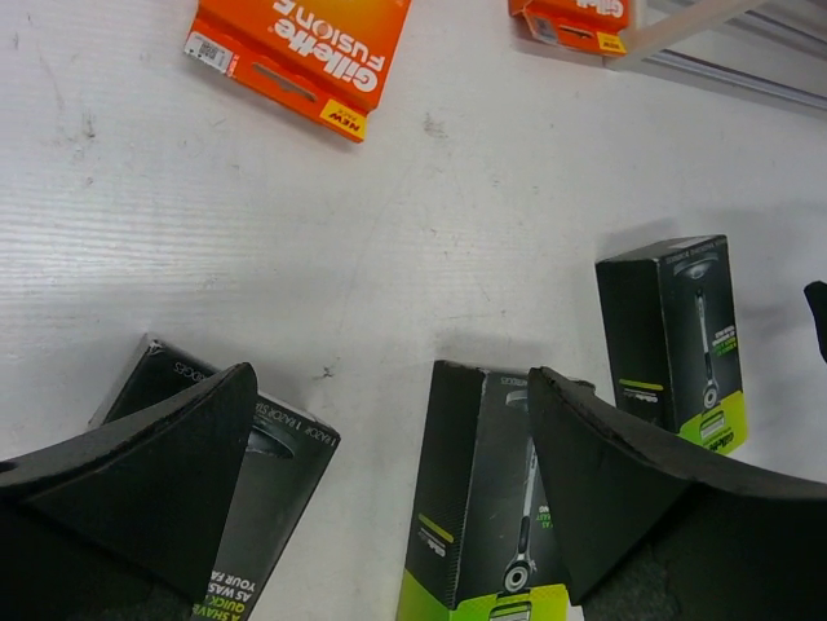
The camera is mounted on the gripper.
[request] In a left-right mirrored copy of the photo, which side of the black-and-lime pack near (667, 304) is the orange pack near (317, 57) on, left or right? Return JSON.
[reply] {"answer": "right"}
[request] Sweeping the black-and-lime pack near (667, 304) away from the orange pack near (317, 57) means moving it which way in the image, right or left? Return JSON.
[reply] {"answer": "right"}
